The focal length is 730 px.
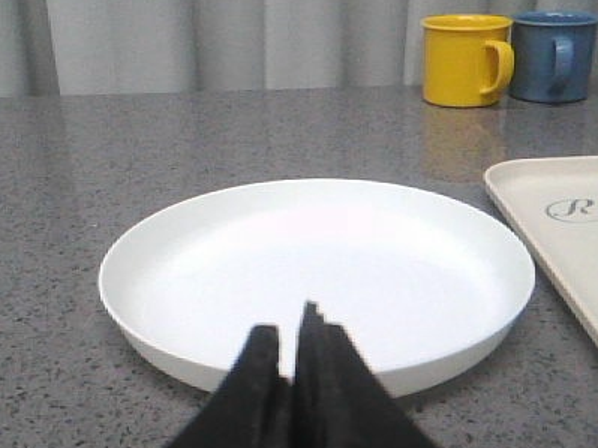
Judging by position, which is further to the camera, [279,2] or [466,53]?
[279,2]

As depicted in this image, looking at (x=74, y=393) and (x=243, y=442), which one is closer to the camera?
(x=243, y=442)

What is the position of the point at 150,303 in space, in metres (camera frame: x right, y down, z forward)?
(-0.064, 0.034, 0.320)

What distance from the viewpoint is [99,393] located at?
26.9 cm

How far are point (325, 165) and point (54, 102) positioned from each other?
319 millimetres

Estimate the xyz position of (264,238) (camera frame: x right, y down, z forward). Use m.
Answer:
(-0.018, 0.008, 0.386)

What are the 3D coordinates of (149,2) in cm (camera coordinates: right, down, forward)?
(-13.8, -20.4, 67.4)

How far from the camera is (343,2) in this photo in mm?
695

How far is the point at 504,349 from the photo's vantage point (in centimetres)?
28.7

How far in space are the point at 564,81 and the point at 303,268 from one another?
1.204 feet

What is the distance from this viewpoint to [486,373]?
0.273m

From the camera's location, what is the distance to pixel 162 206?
1.452ft

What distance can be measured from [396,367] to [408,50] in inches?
20.28

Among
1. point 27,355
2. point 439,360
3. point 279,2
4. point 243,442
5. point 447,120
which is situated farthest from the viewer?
point 279,2

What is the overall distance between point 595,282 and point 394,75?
0.431m

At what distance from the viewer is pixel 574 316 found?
0.309m

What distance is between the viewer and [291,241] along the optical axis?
0.384 meters

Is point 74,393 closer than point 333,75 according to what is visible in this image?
Yes

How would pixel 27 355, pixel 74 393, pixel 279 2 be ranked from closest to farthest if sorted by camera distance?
pixel 74 393
pixel 27 355
pixel 279 2

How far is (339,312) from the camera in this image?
0.319 meters

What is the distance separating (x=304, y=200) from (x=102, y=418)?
187 mm

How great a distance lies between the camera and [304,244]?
382 mm

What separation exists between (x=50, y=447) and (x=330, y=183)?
0.218 meters
